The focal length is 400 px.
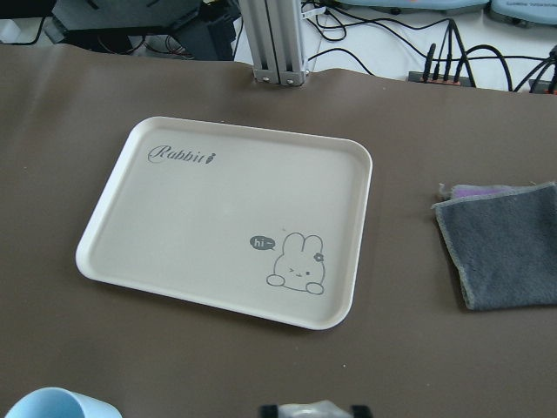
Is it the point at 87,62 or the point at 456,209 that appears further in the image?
the point at 87,62

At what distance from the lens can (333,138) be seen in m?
0.48

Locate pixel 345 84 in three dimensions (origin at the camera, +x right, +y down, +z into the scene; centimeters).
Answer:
(8.7, -16.1, 52.9)

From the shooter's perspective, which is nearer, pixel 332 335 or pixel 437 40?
pixel 332 335

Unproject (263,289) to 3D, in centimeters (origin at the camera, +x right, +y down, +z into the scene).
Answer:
(-1.7, 8.6, 42.1)

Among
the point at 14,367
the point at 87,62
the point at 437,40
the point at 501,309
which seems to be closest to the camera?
the point at 501,309

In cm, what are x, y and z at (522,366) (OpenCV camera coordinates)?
(21.9, 14.3, 36.2)

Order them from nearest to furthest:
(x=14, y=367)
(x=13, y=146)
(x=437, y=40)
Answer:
(x=14, y=367) < (x=13, y=146) < (x=437, y=40)

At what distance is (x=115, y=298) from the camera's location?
0.44 meters

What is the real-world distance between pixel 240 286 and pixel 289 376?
3.99 inches

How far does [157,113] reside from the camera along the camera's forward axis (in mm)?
547

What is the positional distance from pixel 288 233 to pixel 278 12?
0.24m

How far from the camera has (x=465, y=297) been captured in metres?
0.39

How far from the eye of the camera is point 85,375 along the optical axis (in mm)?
405

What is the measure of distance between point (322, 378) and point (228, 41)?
1.733 ft

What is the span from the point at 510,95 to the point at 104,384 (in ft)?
1.84

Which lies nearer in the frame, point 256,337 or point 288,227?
point 256,337

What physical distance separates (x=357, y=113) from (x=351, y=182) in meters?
0.10

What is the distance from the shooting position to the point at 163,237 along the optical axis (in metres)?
0.46

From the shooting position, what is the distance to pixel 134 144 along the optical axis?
51.9 centimetres

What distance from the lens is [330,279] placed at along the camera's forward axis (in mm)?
417

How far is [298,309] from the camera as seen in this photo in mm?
408

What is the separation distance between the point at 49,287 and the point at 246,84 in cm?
35.1
